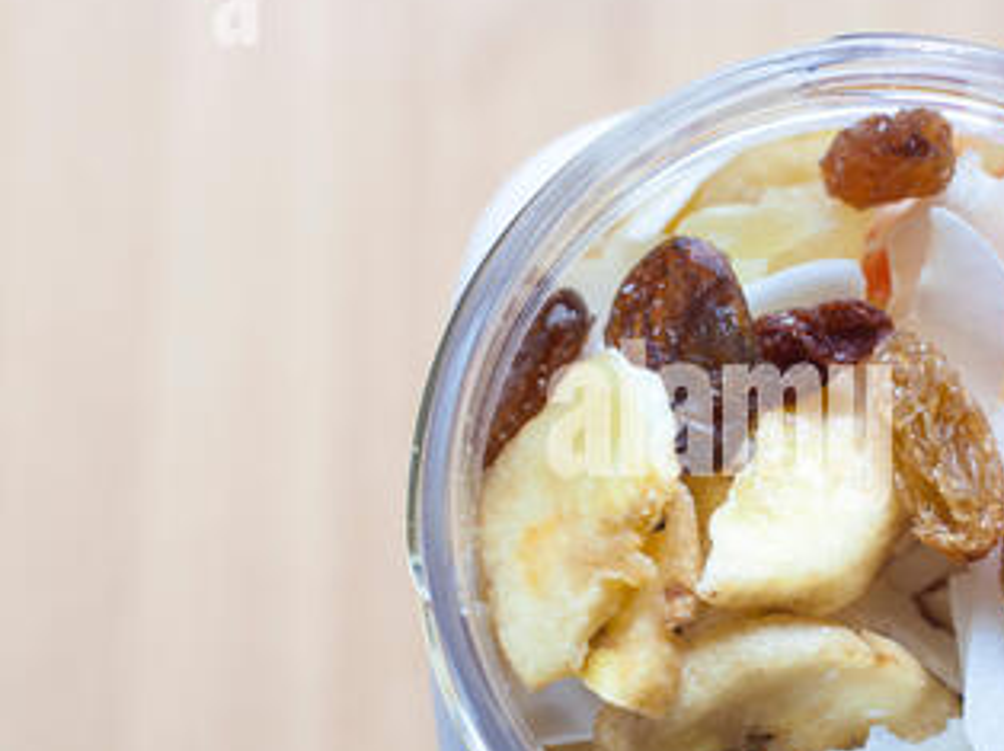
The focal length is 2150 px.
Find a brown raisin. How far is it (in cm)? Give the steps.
Pixel: (689, 333)
Edges: (666, 241), (721, 471)
Size in pixels = sqrt((721 - 666)^2 + (471 - 241)^2) = 236 px
True size ≈ 1.9 cm
Depth = focal length * true size / size in pixels = 2150 * 1.9 / 236 = 17.3 cm
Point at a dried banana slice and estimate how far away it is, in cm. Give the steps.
Pixel: (772, 704)
Edges: (602, 746), (922, 669)
Size in pixels = sqrt((922 - 602)^2 + (746 - 669)^2) = 329 px
True size ≈ 2.6 cm
Depth = focal length * true size / size in pixels = 2150 * 2.6 / 329 = 17.0 cm
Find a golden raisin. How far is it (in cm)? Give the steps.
Pixel: (941, 452)
Edges: (906, 333), (973, 557)
Size in pixels = sqrt((973 - 906)^2 + (557 - 333)^2) = 234 px
True size ≈ 1.9 cm
Depth = focal length * true size / size in pixels = 2150 * 1.9 / 234 = 17.5 cm
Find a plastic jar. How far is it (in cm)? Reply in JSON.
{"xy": [794, 103], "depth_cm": 19.0}
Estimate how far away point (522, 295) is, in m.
0.186
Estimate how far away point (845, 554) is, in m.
0.171
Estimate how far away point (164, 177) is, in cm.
23.4
